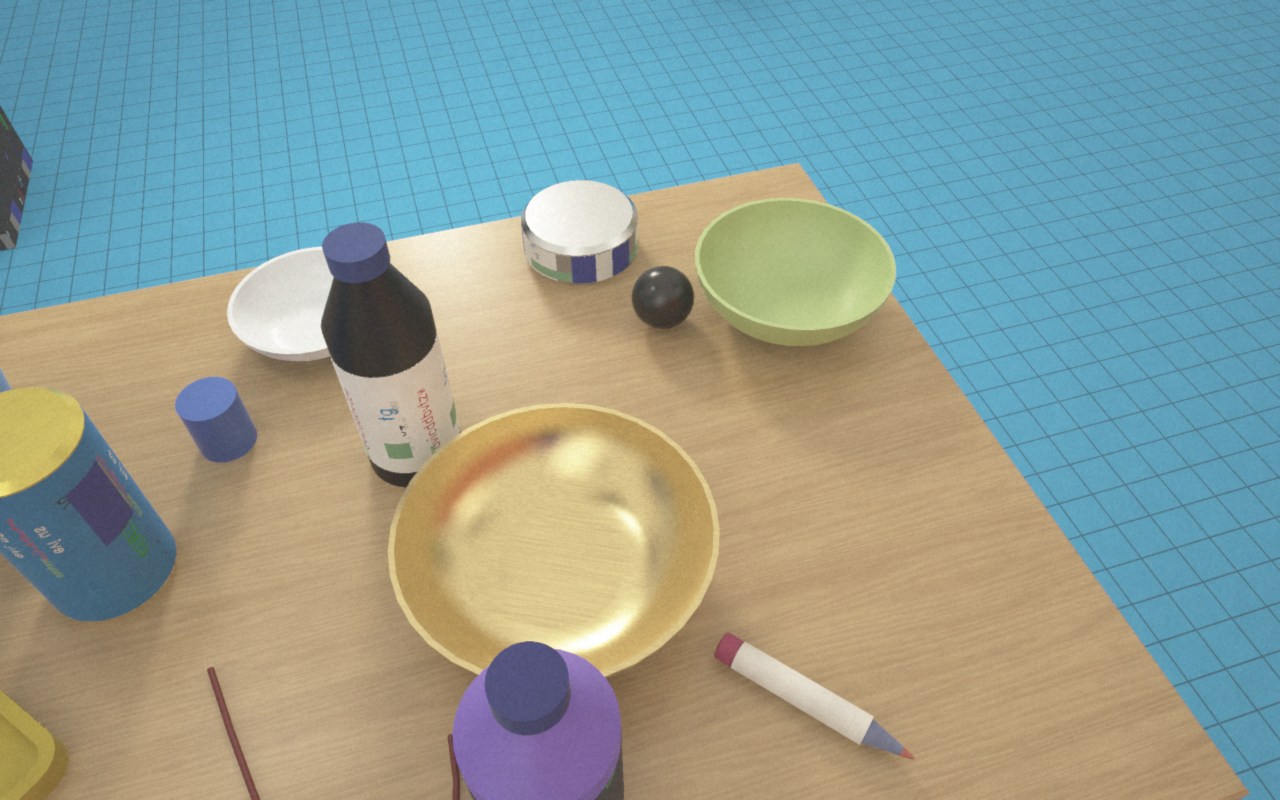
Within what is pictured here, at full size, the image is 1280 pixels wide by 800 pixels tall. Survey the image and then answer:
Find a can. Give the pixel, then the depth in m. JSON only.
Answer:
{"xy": [75, 511], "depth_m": 0.434}

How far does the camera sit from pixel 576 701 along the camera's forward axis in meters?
0.345

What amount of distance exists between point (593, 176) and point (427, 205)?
316 mm

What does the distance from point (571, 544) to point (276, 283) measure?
0.299 metres

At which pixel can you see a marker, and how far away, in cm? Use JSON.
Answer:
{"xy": [806, 695], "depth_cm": 45.3}

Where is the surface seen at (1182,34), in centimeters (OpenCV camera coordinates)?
(123.9, -83.5, 211.2)

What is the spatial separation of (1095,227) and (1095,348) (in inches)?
12.45

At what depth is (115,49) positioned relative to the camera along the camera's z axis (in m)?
2.080

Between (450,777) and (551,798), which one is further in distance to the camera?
(450,777)

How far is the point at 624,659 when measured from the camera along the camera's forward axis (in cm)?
45.3

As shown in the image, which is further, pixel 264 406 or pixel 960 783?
pixel 264 406

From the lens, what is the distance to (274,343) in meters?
0.622

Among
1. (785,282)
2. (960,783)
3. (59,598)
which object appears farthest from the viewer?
(785,282)

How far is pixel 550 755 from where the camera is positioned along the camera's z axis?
336mm

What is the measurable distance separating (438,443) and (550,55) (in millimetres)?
1719

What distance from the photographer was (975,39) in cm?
209.9

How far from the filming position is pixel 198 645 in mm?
486

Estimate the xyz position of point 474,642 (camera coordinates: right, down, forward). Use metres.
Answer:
(-0.084, 0.123, 0.469)

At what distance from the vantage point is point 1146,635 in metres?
1.145
